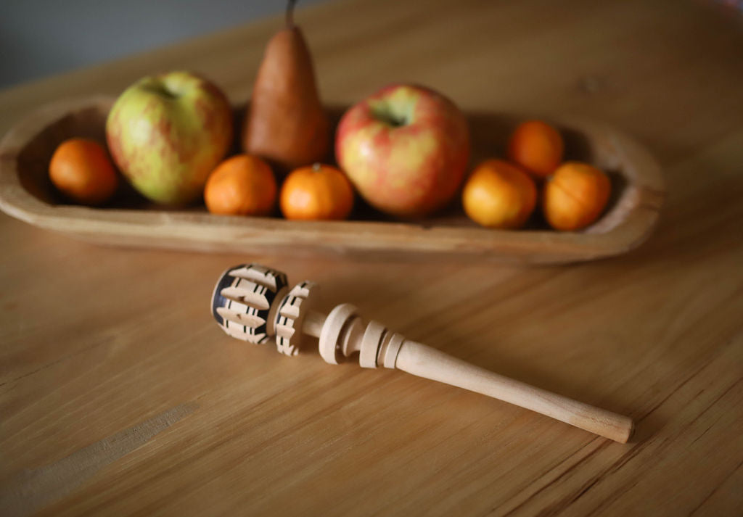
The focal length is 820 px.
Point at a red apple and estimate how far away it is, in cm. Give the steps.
Position in the image: (405, 150)
Endpoints: (345, 113), (460, 183)
Size in pixels = √((460 − 345)² + (183 − 113)²) = 135 px
Physical size ≈ 8.4 cm
Depth = focal length × physical size ÷ size in pixels = 820 × 8.4 ÷ 135 = 51.0 cm
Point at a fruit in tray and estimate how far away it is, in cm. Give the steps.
Position in the image: (169, 135)
Endpoints: (149, 198), (190, 72)
Size in pixels = √((190 − 149)² + (198 − 72)²) = 133 px
Physical size ≈ 8.3 cm
Depth = focal length × physical size ÷ size in pixels = 820 × 8.3 ÷ 133 = 51.2 cm
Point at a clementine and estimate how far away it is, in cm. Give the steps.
Position in the image: (499, 195)
Endpoints: (464, 187), (535, 204)
Size in pixels = √((535 − 464)² + (204 − 187)²) = 73 px
Physical size ≈ 4.6 cm
Depth = focal length × physical size ÷ size in pixels = 820 × 4.6 ÷ 73 = 51.7 cm
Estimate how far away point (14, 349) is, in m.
0.461
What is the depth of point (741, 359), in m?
0.458
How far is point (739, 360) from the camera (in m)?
0.458
